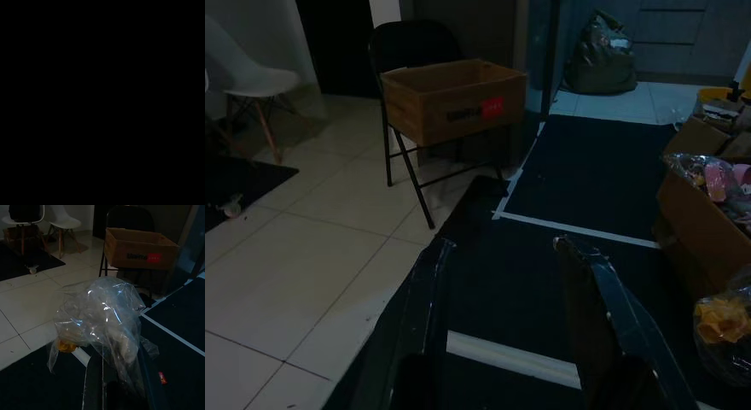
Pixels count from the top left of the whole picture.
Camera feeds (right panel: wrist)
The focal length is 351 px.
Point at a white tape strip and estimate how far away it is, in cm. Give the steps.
Pixel: (511, 359)
Endpoints: (512, 370), (517, 349)
Size in pixels = sqrt((517 - 512)**2 + (370 - 349)**2) = 22 px
Real size ~ 5.8 cm
Distance = focal length * real size / size in pixels = 351 * 5.8 / 22 = 92.5 cm
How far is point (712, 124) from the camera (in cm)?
154.2
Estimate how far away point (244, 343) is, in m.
1.05
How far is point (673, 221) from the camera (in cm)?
119.9
